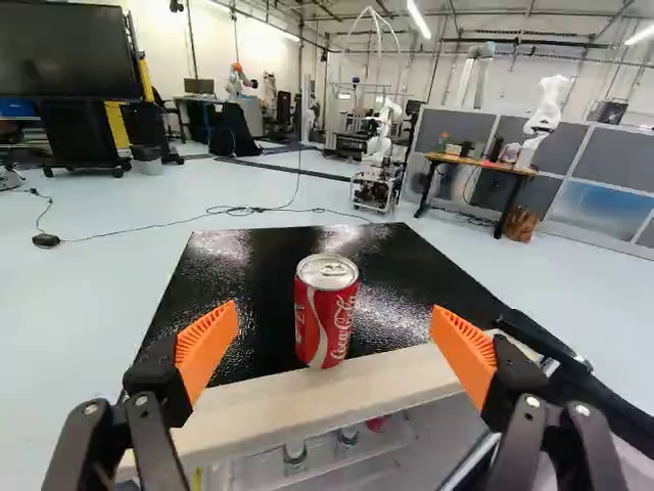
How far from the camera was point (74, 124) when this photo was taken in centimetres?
286.6

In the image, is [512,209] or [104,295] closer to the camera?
[104,295]

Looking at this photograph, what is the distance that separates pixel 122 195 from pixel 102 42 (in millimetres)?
1597

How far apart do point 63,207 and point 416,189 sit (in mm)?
3990

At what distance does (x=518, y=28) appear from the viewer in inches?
237.38

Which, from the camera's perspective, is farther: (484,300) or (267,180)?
(267,180)

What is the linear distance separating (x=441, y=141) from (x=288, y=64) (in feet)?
23.650

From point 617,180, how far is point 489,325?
3.668m

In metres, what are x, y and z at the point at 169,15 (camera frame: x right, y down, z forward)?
(-3.522, -5.027, 4.888)

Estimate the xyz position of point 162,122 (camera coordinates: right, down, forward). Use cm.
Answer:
(-264.2, -203.5, 364.6)

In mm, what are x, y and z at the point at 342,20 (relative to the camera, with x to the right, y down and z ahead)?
(134, -6775, 6915)

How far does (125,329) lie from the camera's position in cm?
114.8

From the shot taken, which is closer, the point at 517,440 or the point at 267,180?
the point at 517,440

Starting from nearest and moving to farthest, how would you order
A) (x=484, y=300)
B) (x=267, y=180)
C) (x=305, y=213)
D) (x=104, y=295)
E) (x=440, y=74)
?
(x=484, y=300)
(x=104, y=295)
(x=305, y=213)
(x=267, y=180)
(x=440, y=74)

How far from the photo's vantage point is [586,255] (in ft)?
8.524

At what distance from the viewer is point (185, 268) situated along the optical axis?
39.8 cm

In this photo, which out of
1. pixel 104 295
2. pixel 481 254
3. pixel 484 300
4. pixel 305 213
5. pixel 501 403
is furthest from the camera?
pixel 305 213

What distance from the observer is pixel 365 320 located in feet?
1.047

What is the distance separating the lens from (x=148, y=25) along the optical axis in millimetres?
4699

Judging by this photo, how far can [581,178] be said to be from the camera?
268.1 cm

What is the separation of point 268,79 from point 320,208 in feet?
21.954

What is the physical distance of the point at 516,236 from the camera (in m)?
2.758

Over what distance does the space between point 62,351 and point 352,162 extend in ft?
18.497
